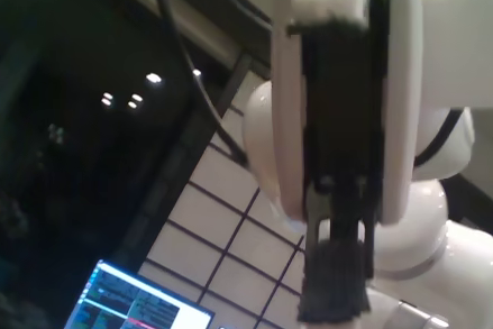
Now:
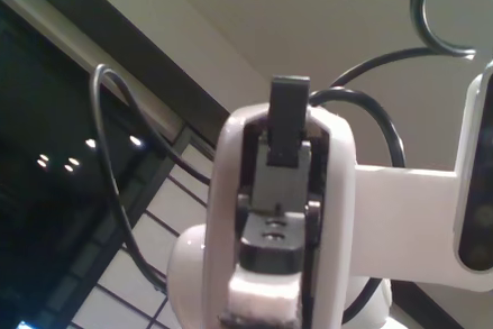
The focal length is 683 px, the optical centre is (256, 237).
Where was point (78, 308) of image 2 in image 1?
[151, 244]
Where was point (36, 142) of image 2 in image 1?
[99, 79]
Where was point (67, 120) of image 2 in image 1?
[126, 57]
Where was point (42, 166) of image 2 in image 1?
[107, 105]
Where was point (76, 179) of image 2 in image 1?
[141, 115]
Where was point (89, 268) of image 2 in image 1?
[159, 205]
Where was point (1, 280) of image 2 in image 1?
[77, 221]
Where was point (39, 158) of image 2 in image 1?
[104, 97]
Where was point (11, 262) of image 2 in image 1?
[85, 203]
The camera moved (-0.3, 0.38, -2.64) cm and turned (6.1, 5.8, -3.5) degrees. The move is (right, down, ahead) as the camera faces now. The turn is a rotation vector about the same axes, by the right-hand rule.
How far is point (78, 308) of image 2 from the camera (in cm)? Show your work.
In image 1: (151, 244)
Lens distortion: small
Without the rotation = (151, 244) rotated by (-6.1, -5.8, 3.5) degrees = (75, 309)
Shift in x = 75 - 78 = -3 px, too small to triangulate
Depth by eye ~ 264.0 cm
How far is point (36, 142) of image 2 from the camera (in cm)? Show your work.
In image 1: (99, 79)
Lens distortion: small
Without the rotation = (99, 79) rotated by (-6.1, -5.8, 3.5) degrees = (36, 139)
Shift in y = 139 - 142 = -3 px, too small to triangulate
Depth by eye ~ 274.3 cm
